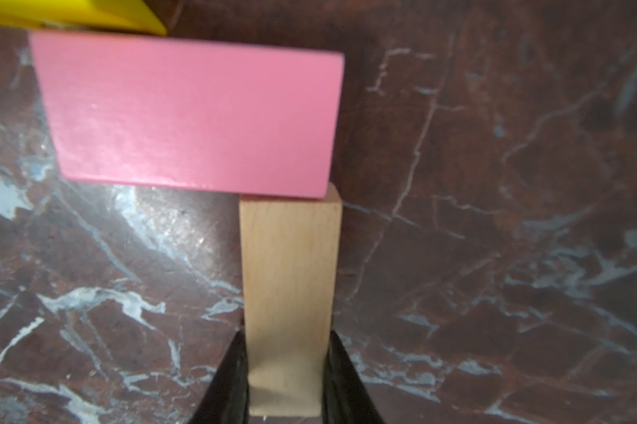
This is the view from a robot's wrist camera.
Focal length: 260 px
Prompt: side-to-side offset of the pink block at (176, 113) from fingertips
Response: left by 2.3 centimetres

